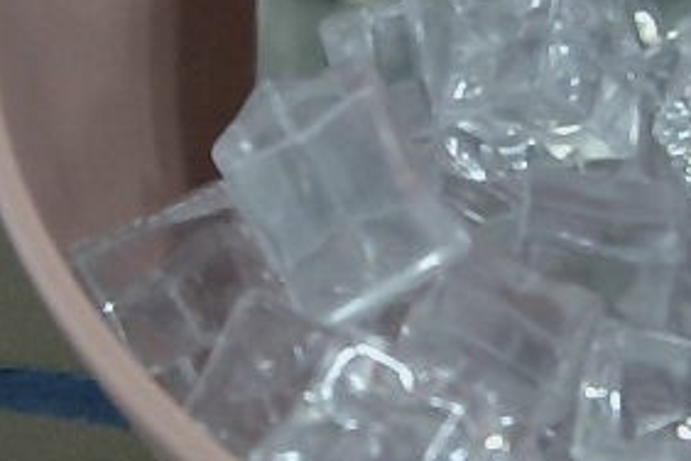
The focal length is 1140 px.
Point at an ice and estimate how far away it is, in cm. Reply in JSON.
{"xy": [349, 224], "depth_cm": 14.4}
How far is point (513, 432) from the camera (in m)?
0.133
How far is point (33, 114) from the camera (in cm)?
16.8
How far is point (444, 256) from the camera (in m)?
0.142
